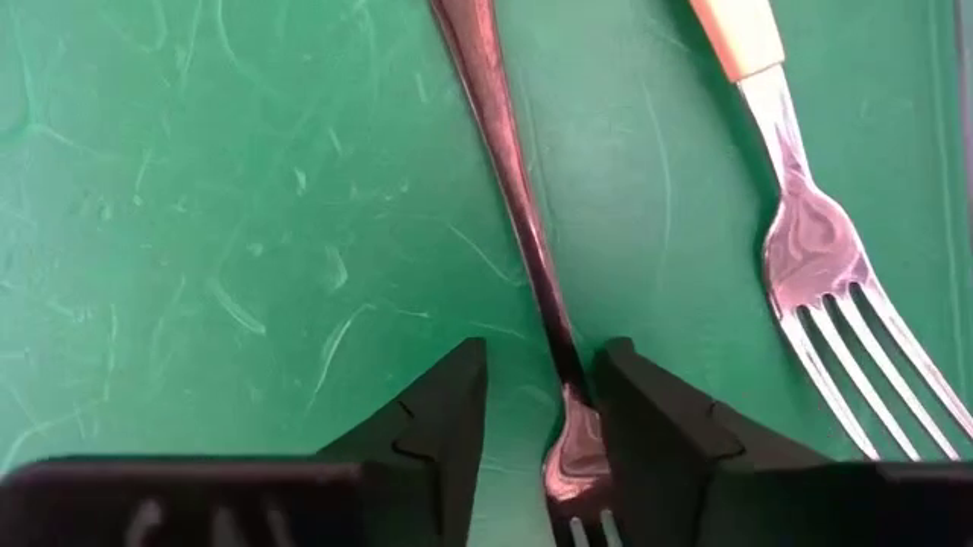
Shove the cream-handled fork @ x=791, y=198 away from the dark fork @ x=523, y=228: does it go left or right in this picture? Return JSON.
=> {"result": "right"}
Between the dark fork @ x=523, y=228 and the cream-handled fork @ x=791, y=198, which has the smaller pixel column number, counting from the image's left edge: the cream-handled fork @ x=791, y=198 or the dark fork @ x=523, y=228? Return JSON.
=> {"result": "the dark fork"}
